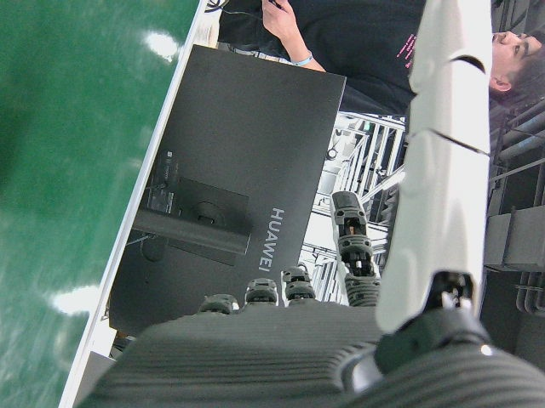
1. If I'm looking through this camera, how far away is pixel column 417, row 217? A rough figure will do.
7 cm
2. Tell me if pixel column 368, row 28 is farther away than pixel column 205, row 93. True or false?
true
3. Is pixel column 340, row 93 nearer to the camera than pixel column 66, row 88, or the other way round?
pixel column 66, row 88
4. How far is pixel column 87, row 278 from where the picture was taken? A rough figure will do.
23 cm
5. Please tell me the depth of pixel column 117, row 228 as seen from the camera. A rough figure will do.
25 cm
6. What's the spatial distance between pixel column 368, row 28 and pixel column 205, row 93? A rough figure will do.
62 cm
